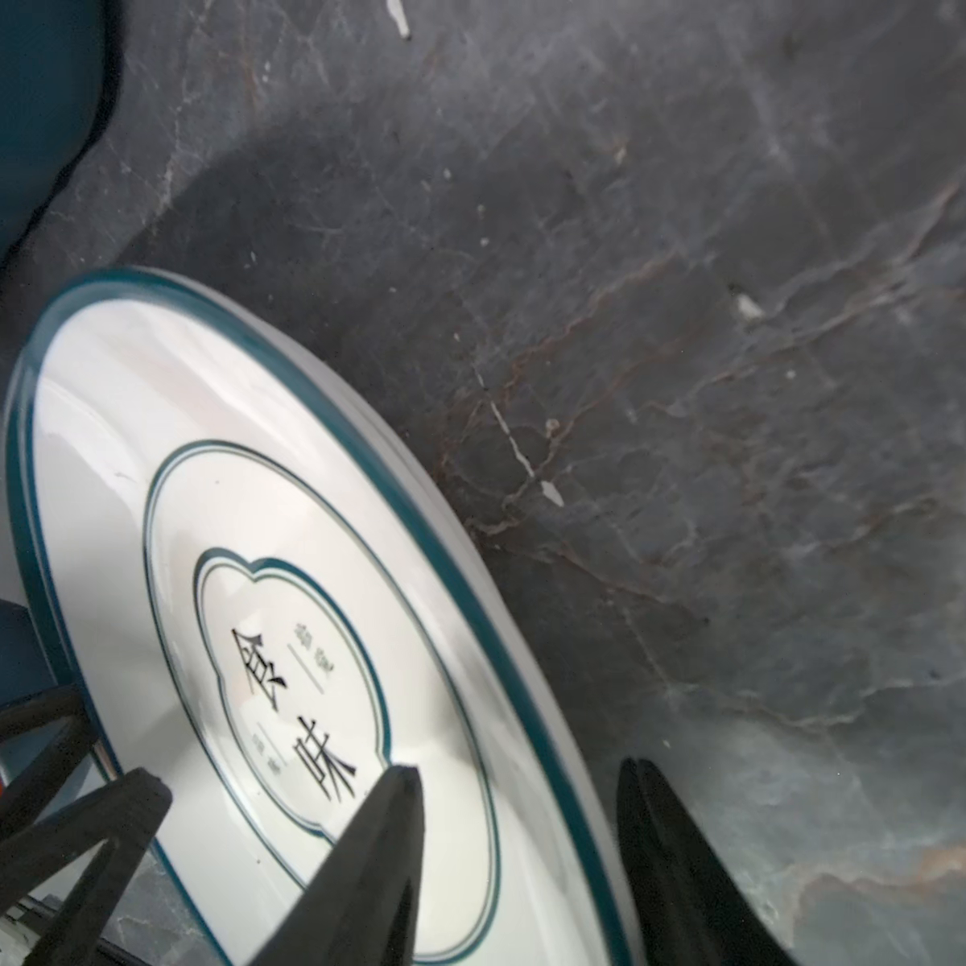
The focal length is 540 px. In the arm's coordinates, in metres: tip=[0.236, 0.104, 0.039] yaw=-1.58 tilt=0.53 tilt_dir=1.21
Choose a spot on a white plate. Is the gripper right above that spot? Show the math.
White plate: pixel (269, 608)
Where the gripper would land: (579, 682)
Offset right in the image: about -0.074 m
Offset up in the image: about 0.007 m
Image right, in the arm's axes = (cos(yaw), sin(yaw)) = (cos(-1.58), sin(-1.58)) = (-0.009, -1.000)
Image up, in the arm's axes = (-sin(yaw), cos(yaw)) = (1.000, -0.009)
Move = offset right * image right + offset up * image up = -0.074 * (-0.009, -1.000) + 0.007 * (1.000, -0.009) = (0.008, 0.074) m
Target = tip + move = (0.236, 0.104) + (0.008, 0.074) = (0.244, 0.178) m
Distance to move = sqrt(0.008^2 + 0.074^2) = 0.074 m
Lined up (within 0.02 m)? 0.074 >= 0.02, so no
